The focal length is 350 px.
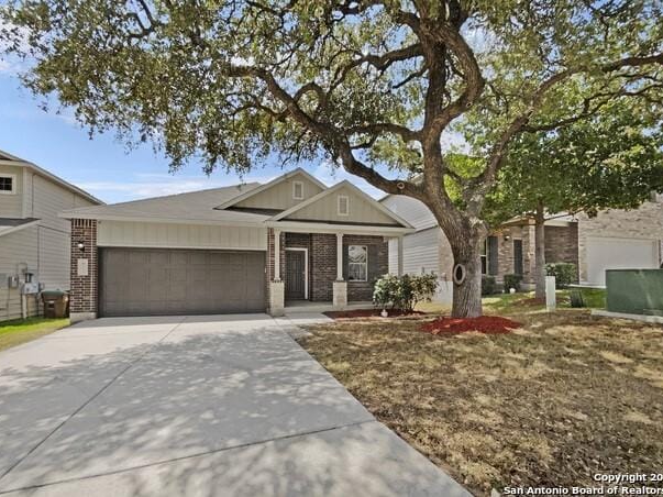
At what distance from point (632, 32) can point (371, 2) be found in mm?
5286

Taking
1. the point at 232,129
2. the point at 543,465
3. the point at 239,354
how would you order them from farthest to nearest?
the point at 232,129 > the point at 239,354 > the point at 543,465

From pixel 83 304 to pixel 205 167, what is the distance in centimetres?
571

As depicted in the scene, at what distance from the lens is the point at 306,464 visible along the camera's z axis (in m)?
2.80

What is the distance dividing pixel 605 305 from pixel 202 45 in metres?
12.8

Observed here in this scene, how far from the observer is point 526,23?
247 inches

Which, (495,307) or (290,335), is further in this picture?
(495,307)

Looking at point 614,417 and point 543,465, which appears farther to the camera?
point 614,417

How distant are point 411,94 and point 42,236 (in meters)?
15.6

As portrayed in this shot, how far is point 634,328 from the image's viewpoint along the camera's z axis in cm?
792

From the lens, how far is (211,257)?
12259 millimetres

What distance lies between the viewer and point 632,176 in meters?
10.4

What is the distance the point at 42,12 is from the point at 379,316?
10918 mm

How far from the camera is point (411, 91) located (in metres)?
10.7

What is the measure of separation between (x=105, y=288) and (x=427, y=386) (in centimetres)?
1091

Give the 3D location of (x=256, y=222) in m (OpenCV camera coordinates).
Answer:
(-2.58, -0.89, 12.01)

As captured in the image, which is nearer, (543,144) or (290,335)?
(290,335)

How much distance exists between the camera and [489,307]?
552 inches

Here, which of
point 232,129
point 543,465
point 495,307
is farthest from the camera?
point 495,307

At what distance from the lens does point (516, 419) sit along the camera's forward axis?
11.7 ft

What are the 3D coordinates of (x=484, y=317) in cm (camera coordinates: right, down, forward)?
(375, 169, 864)

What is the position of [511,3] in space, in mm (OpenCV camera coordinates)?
(2849, -3870, 5575)

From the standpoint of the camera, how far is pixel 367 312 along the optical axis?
12.6 meters
